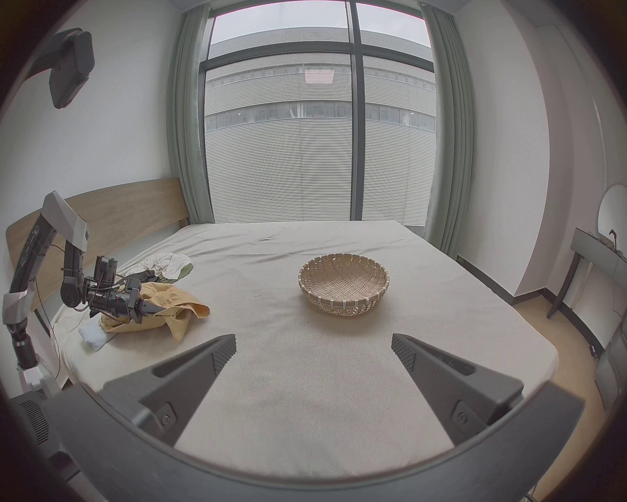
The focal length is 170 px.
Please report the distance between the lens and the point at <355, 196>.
Around 140.0 centimeters.
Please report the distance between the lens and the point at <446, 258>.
Around 74.7 centimeters.
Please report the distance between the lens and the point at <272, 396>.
Around 25.1 centimeters.
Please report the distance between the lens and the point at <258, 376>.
Around 28.8 centimeters.
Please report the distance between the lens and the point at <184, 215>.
Around 136.1 centimeters.
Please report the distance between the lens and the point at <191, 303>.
Around 40.4 centimeters.
